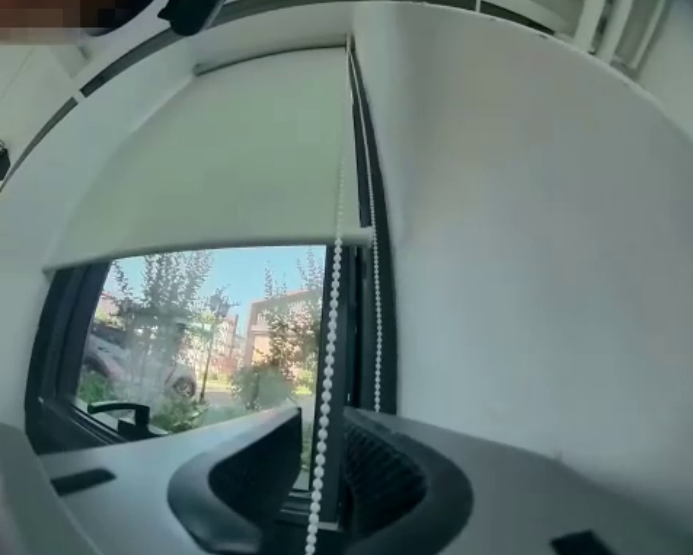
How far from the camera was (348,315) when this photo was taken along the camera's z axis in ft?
0.883

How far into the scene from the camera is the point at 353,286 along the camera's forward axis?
28.8cm

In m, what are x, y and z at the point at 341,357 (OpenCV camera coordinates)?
(-0.005, 0.092, 0.243)

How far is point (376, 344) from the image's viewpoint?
218 mm

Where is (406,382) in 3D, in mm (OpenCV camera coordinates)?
(57, 95, 187)

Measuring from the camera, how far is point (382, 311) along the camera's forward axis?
23.1 cm

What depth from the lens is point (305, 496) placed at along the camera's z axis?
0.186 meters

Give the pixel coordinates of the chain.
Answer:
[321,433]

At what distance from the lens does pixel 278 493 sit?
6.7cm

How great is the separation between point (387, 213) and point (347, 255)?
80mm

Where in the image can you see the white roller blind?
(206,155)

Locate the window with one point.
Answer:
[191,344]

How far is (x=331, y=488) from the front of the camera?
0.174 metres

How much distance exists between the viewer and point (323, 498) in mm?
169
